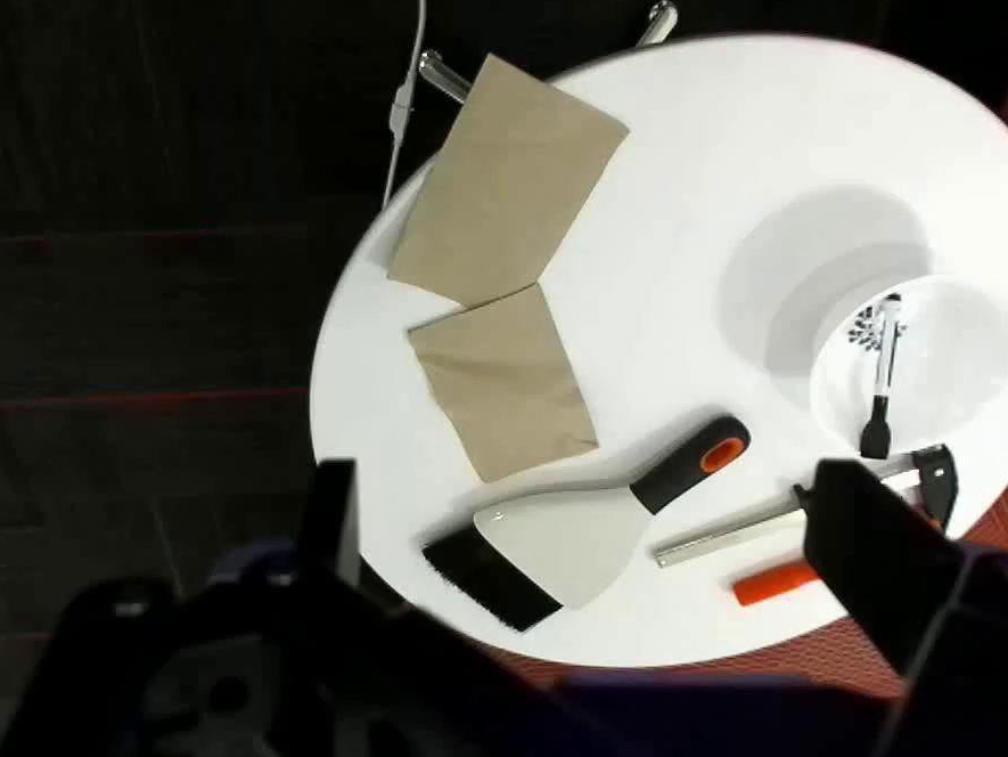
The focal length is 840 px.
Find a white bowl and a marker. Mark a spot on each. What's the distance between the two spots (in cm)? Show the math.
White bowl: at (967, 342), depth: about 60.8 cm
Marker: at (884, 375), depth: about 60.7 cm
Gap across the image: about 6.5 cm
Depth gap = 60.8 - 60.7 = 0.1 cm
Total distance = sqrt(gap across the image^2 + depth gap^2) = sqrt(6.5^2 + 0.1^2) = 6.5 cm
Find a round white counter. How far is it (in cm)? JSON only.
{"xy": [680, 235], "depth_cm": 59.3}
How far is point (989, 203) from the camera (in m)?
0.581
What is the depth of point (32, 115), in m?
1.276
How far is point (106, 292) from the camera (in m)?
1.448
